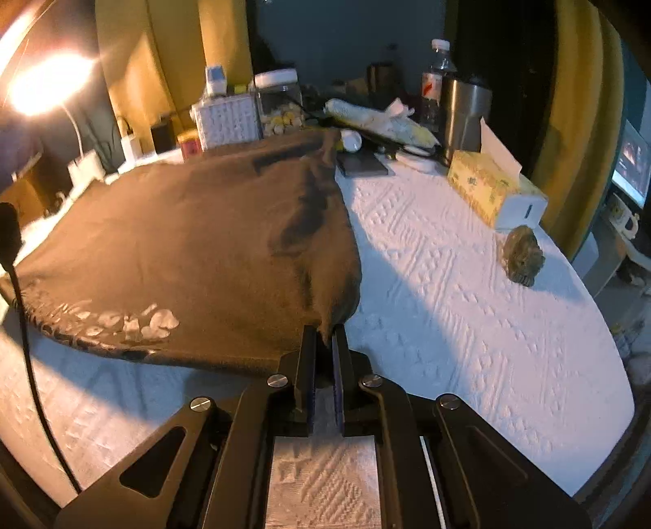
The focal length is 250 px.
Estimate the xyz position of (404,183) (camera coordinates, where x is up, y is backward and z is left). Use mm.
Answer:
(105, -299, -105)

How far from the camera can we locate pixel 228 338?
0.459ft

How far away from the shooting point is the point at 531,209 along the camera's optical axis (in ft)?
0.69

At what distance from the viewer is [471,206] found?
260mm

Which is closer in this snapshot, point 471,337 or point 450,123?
point 471,337

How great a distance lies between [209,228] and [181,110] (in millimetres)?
340

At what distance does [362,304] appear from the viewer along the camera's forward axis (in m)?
0.17

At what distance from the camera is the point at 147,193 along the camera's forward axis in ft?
0.96

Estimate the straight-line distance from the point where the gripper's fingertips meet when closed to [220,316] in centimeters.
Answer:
7.1

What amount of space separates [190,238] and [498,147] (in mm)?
341

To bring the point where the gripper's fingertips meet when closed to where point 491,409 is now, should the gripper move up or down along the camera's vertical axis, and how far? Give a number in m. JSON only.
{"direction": "down", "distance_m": 0.054}

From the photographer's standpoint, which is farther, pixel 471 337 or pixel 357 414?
pixel 471 337

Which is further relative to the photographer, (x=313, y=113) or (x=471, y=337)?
(x=313, y=113)

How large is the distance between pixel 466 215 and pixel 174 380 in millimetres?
316

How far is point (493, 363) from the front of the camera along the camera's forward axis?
13.2 cm

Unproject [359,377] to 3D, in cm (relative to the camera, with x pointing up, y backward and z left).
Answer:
(-4.0, -8.2, -1.3)

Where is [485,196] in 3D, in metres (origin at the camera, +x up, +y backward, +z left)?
(0.076, -0.232, -0.184)

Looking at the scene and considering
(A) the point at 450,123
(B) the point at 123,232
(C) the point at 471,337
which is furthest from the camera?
(A) the point at 450,123

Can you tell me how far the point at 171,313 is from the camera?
0.511 ft

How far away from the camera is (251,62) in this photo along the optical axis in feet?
1.00

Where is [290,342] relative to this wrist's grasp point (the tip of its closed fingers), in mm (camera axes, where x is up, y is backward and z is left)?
(-7, -7, 19)

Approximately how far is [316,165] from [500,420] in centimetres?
30.8

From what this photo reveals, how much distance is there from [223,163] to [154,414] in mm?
292

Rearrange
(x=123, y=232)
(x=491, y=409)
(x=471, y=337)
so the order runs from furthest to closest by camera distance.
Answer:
1. (x=123, y=232)
2. (x=471, y=337)
3. (x=491, y=409)

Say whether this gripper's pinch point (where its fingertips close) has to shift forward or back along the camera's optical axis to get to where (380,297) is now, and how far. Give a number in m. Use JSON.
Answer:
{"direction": "forward", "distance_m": 0.048}

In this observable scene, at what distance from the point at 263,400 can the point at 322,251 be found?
0.14 meters

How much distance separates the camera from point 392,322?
0.16 metres
